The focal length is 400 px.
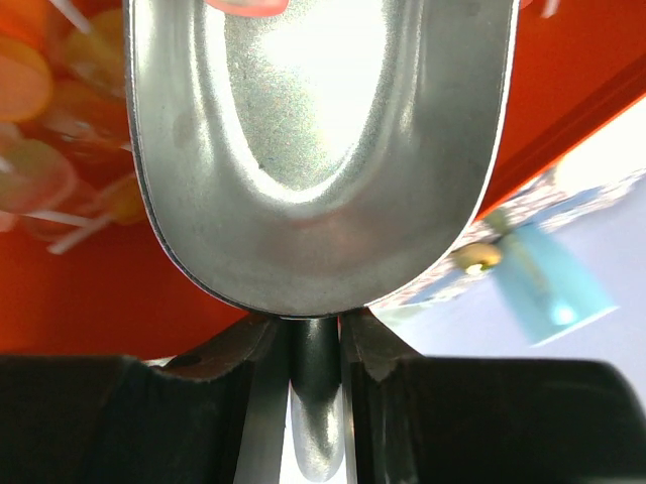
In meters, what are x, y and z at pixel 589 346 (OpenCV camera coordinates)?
(0.298, 0.123, 0.451)

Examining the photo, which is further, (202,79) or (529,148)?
(529,148)

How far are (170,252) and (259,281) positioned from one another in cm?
2.5

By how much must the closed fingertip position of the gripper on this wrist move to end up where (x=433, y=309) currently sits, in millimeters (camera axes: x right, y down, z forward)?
(153, 81, 420)

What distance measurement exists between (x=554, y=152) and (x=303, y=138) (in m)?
0.080

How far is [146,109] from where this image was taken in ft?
0.304

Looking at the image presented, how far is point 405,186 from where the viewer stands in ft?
0.392

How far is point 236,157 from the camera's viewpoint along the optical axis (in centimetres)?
11.9

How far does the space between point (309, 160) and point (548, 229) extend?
1.259 feet

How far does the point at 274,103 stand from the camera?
4.64 inches

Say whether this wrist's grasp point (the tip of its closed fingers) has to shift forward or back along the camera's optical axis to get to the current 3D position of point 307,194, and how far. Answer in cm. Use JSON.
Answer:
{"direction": "back", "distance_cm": 2.1}

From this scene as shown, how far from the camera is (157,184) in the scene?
0.099m

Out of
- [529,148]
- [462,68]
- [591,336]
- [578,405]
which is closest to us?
[578,405]

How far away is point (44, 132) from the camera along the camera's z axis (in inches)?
3.99

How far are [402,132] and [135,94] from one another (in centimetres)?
7.3

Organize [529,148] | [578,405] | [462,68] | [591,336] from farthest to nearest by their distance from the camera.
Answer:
[591,336] > [529,148] > [462,68] > [578,405]

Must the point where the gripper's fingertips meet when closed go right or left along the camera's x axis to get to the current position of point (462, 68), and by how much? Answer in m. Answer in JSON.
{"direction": "right", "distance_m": 0.039}

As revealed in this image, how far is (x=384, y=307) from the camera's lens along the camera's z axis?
435mm

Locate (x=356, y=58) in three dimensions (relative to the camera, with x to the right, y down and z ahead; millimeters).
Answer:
(8, -53, 115)

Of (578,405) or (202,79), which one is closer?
(578,405)

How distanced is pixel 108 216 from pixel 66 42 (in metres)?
0.062

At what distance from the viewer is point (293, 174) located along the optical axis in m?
0.126

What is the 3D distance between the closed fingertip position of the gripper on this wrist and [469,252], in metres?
0.263

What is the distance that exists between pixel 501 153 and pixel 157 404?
13.5 centimetres

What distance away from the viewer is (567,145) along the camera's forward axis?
124 millimetres

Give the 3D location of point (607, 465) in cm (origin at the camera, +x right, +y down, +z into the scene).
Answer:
(2.1, 1.7, 3.0)
